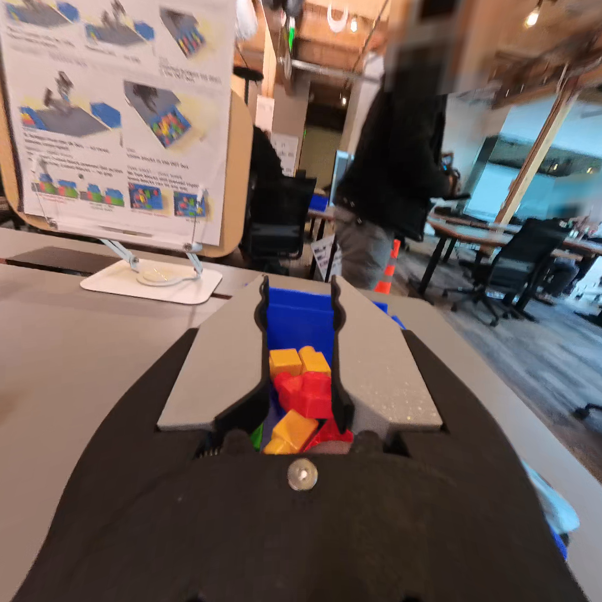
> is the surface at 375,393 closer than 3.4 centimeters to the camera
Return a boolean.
false
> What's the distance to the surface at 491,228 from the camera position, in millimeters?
3810 millimeters
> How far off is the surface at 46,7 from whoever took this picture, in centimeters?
30.7 centimeters
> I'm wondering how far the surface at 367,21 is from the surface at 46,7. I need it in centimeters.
619.1 centimeters
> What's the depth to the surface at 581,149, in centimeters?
458.3 centimeters
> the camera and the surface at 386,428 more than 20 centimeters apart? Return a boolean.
false
